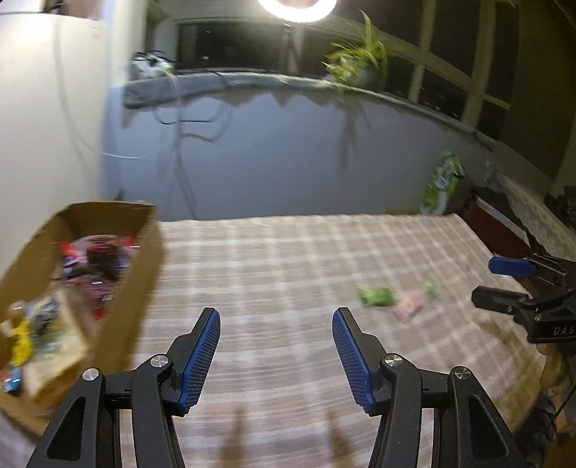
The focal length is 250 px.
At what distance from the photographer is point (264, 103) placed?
1.997 feet

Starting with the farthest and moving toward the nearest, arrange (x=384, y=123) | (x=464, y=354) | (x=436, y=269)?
(x=384, y=123), (x=436, y=269), (x=464, y=354)

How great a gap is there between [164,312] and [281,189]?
61.7 centimetres

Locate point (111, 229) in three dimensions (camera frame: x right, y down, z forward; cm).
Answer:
(-22.9, -0.9, 26.4)

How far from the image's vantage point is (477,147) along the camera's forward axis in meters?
0.850

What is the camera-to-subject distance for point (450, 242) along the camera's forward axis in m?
0.386

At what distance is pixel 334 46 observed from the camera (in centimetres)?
68.7

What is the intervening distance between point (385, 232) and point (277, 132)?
1.474ft

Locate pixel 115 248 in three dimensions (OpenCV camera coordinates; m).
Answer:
(-0.175, 0.012, 0.207)

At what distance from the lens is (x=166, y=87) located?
502mm

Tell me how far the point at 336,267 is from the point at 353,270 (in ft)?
0.073

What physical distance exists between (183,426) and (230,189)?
2.217 feet

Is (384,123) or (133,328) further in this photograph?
(384,123)

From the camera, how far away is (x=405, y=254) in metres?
0.342

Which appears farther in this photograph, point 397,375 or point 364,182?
point 364,182

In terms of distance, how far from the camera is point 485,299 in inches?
5.73

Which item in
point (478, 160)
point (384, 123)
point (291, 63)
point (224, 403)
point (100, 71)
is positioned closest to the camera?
point (224, 403)

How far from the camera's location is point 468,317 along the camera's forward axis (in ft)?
0.827

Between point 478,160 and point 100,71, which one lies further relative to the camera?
point 478,160

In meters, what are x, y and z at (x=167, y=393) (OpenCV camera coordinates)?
(-0.037, 0.049, 0.059)

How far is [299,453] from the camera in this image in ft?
0.423

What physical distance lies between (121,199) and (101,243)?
0.580 m

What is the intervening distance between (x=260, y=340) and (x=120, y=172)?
0.679 metres
